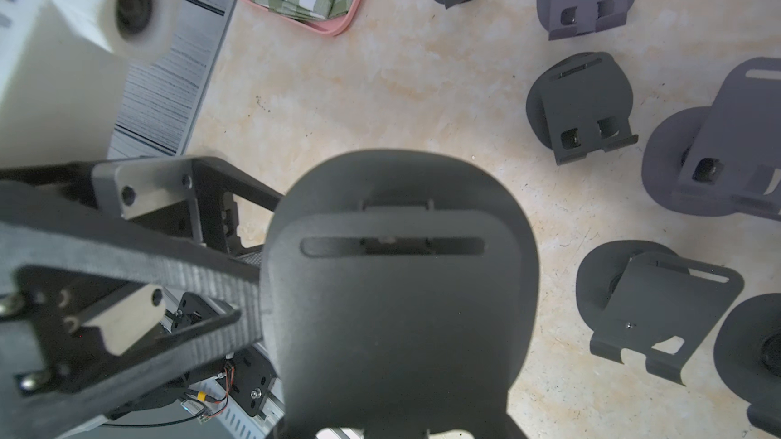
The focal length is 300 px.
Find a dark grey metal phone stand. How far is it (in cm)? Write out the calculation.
Position in the image: (580, 97)
Edge pixels: (566, 58), (593, 151)
Apparent span = √((593 - 566)² + (151 - 58)²) = 97 px
Physical span ≈ 8.4 cm
Distance from the camera = focal length · physical span / apparent span = 300 · 8.4 / 97 = 26.0 cm
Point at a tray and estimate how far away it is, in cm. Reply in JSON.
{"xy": [332, 27], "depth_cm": 38.6}
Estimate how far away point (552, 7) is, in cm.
27.7
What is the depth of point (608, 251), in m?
0.268
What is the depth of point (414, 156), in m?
0.076
